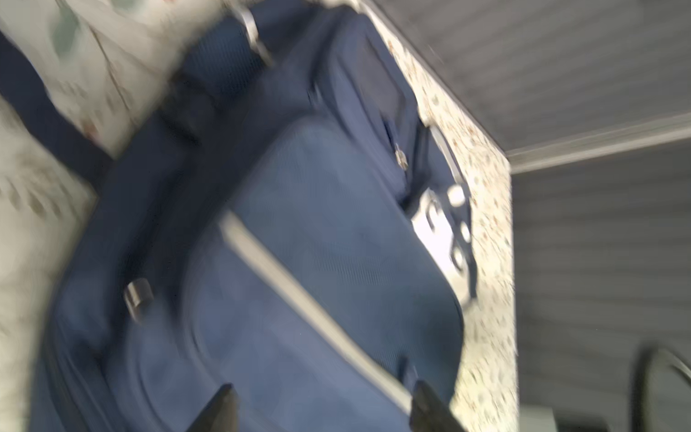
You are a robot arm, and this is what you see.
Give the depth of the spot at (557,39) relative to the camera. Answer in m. 0.545m.
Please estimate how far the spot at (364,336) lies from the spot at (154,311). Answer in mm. 132mm.
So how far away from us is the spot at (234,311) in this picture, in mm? 157mm.
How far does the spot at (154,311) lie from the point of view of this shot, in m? 0.150m.
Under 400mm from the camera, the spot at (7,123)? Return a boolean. True
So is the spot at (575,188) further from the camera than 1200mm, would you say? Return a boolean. False
